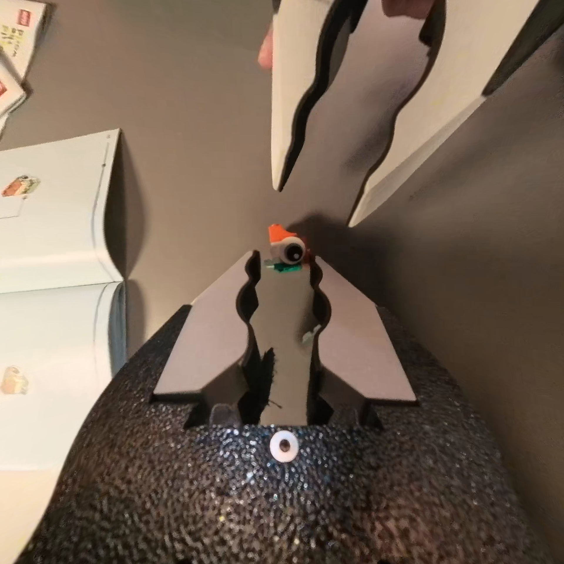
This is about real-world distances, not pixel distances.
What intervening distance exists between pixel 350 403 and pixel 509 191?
6.63 inches

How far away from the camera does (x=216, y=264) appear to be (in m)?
0.164

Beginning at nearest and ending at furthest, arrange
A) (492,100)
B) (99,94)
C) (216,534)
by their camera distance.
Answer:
(216,534) < (492,100) < (99,94)

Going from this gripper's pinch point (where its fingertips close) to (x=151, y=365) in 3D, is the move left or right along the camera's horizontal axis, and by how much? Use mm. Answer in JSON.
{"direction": "left", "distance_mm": 39}

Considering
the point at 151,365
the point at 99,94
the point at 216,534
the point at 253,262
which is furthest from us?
the point at 99,94

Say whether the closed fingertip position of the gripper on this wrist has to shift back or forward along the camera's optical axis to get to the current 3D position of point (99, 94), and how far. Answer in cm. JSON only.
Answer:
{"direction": "forward", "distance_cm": 3.7}

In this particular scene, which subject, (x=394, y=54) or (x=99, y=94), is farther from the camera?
(x=99, y=94)

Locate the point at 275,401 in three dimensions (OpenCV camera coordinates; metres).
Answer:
(-0.004, 0.076, 0.150)

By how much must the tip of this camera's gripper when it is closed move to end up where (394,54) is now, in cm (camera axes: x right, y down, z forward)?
(7.6, -13.9, 0.9)

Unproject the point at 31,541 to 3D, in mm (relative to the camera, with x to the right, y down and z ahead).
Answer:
(-44, 46, 42)

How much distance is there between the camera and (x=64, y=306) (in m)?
0.163

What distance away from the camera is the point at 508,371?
0.443 ft

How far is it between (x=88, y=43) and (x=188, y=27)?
0.088 meters

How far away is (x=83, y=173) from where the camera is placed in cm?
17.3

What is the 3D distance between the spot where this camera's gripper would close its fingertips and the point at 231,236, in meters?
0.041

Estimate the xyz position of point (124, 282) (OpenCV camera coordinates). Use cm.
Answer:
(-11.4, 0.0, 17.1)

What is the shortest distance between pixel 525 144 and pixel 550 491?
19.8 centimetres

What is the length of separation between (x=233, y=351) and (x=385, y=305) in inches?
4.26

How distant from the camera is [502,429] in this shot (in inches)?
5.22

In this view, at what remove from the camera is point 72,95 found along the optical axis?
192mm

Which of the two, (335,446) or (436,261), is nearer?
(335,446)

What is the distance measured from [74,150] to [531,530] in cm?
37.9

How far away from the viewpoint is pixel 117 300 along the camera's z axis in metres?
0.166

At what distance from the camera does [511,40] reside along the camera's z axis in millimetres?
70

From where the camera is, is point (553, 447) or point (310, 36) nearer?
point (310, 36)

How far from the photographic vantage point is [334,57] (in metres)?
0.113

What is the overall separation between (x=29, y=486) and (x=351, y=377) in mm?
249
